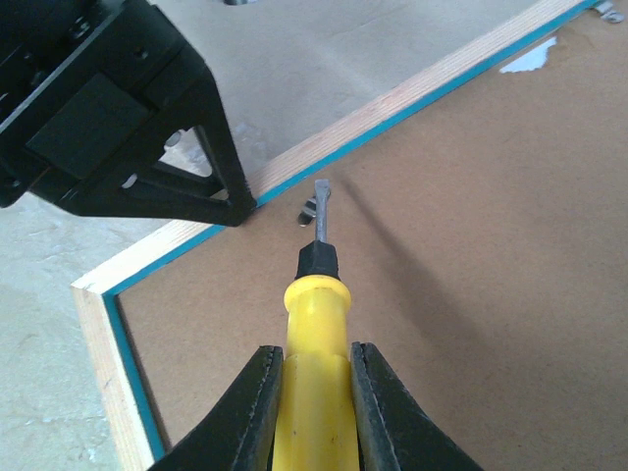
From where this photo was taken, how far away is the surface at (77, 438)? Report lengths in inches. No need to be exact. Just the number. 7
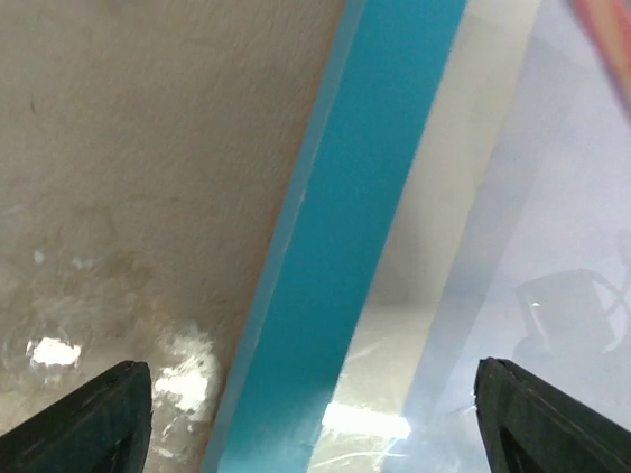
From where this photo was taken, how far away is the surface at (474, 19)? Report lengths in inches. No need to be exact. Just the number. 4
